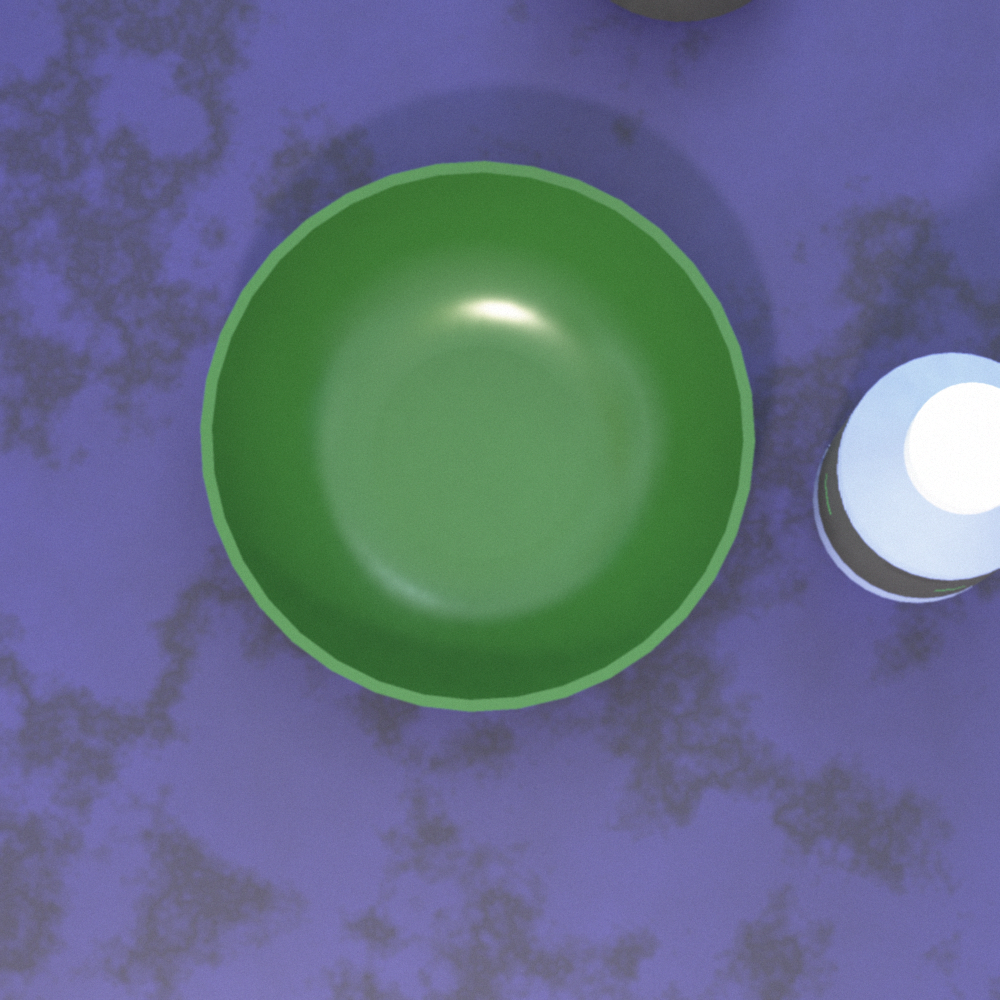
Question: Let me know the depth of the surface at (936, 453). I need it in cm. Number only.
Answer: 87.2

Question: The bowl at pixel (477, 436) — depth, in cm? Number only.
Answer: 99.2

Question: Find the distance between the surface at (667, 47) and the camera. I need it in cm. Number only.
Answer: 100.8

Question: The surface at (260, 725) — depth, in cm? Number only.
Answer: 98.8

Question: Please give distance of the surface at (260, 725) from the bowl at pixel (477, 436). I need it in cm. Number only.
Answer: 9.7

Question: How far off is the surface at (354, 543) from the surface at (936, 453), in cm? Number only.
Answer: 18.4

Question: Quick one: depth of the surface at (317, 373), in cm? Number only.
Answer: 98.7

